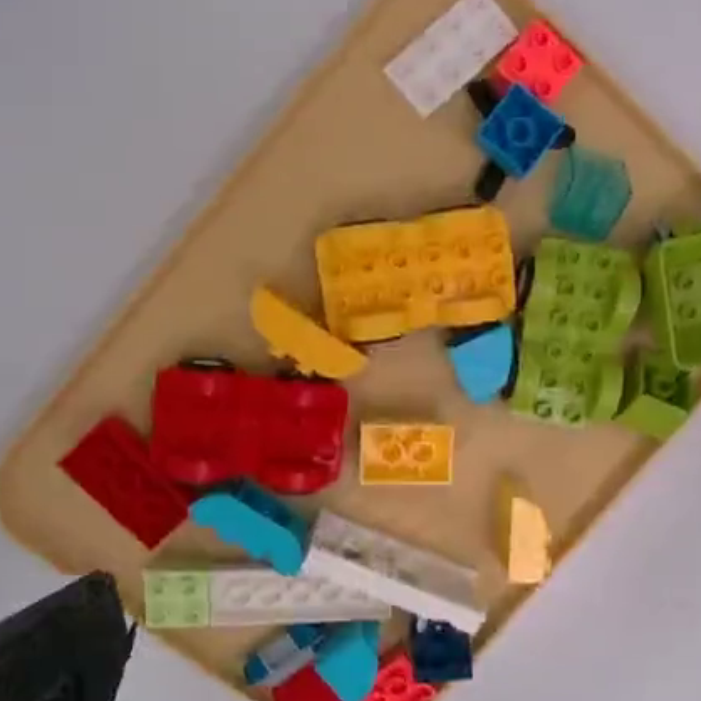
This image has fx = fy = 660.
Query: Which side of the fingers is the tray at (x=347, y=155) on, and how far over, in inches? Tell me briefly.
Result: 1.9 inches to the left, roughly.
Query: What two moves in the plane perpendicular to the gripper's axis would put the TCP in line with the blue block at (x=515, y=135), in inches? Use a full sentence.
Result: Move the gripper 1.4 inches to the right and 1.3 inches up.
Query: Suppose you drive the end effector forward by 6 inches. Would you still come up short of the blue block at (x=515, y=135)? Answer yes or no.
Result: Yes.
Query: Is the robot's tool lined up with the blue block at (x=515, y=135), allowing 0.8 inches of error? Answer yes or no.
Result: No.
